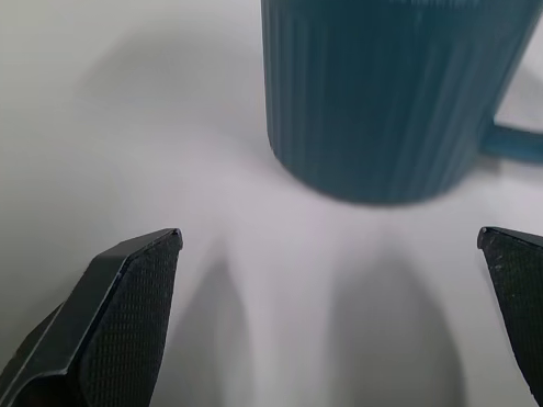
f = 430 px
Input: Figure out whether the surface at [129, 358] or the surface at [497, 211] is nearer the camera.
Output: The surface at [129, 358]
Input: distance from camera to the surface at [498, 172]?
Output: 14 cm
Input: Is the surface at [240, 252] further back in the scene than the surface at [394, 379]? Return a boolean.
Output: True
Input: Along the viewing direction, how far away is the surface at [143, 284]?
Output: 8 cm
Input: What is the distance between the surface at [498, 172] and the surface at [394, 379], measured point to point?
Output: 8 cm
Input: How far into the scene is the surface at [230, 237], counting from the camera?
Output: 13 cm
